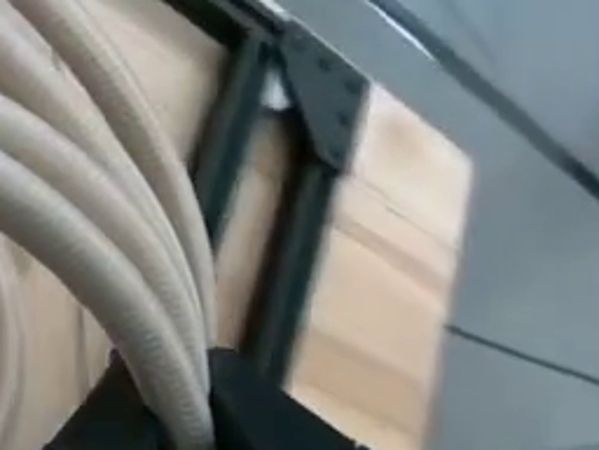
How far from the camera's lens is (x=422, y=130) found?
47.4cm

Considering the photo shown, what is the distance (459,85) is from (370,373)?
179.0cm

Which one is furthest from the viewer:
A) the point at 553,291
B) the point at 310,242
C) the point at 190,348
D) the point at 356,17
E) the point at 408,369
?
the point at 553,291

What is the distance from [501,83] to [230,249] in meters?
1.977

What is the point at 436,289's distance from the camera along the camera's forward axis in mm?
453

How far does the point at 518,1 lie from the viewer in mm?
2360

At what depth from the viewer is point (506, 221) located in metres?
2.114

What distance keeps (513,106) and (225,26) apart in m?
1.964

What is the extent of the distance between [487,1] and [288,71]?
202.4 centimetres

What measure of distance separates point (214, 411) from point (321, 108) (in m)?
0.309

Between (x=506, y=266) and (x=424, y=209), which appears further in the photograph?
(x=506, y=266)

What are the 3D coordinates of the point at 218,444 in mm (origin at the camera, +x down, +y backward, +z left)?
(26, -89, 9)

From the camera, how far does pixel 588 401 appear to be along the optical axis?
85.46 inches

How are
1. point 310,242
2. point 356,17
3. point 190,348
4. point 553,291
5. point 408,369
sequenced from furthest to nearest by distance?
1. point 553,291
2. point 356,17
3. point 408,369
4. point 310,242
5. point 190,348

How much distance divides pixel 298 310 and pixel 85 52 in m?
0.274

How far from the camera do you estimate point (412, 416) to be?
16.35 inches

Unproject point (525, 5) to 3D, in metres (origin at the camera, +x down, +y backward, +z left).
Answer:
(-0.615, -2.379, -0.615)

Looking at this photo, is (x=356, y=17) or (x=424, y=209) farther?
(x=356, y=17)

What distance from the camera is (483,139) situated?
6.963ft

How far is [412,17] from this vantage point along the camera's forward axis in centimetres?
202.8

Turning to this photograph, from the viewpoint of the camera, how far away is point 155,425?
3.18 inches

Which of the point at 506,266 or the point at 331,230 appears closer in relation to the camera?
the point at 331,230

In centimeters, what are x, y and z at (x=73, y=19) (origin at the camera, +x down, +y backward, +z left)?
(-2.6, -9.5, 2.9)
